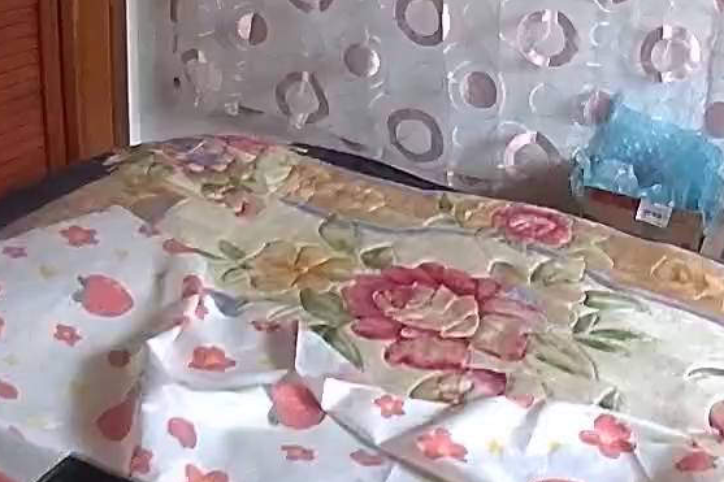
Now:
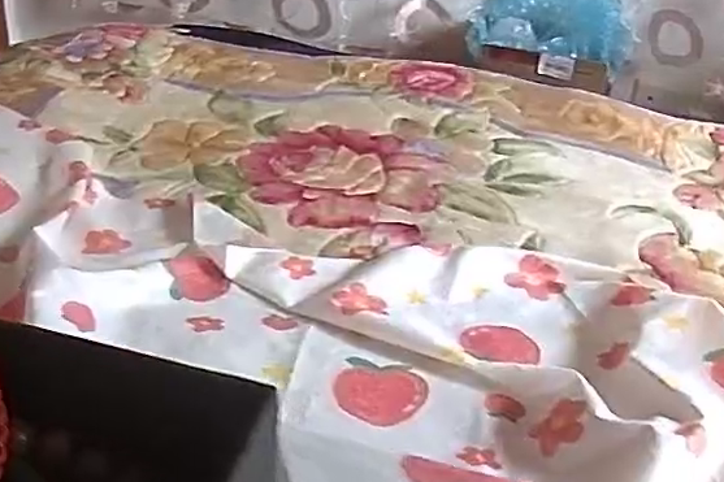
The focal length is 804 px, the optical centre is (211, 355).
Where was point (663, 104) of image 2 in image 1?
out of view
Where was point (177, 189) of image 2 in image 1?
[283, 313]
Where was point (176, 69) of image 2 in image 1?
[292, 189]
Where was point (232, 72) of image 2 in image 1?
[344, 198]
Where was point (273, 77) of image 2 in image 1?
[383, 207]
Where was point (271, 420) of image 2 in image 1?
out of view
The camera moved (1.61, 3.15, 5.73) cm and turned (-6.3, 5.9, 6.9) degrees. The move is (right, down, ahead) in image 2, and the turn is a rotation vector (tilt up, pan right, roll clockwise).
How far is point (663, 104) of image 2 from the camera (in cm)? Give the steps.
Match in image 1: out of view, so can't triangulate
Depth ≈ 164.1 cm
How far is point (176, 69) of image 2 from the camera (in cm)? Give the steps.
Match in image 1: (292, 189)
Lens distortion: too large to triangulate
Depth ≈ 125.3 cm
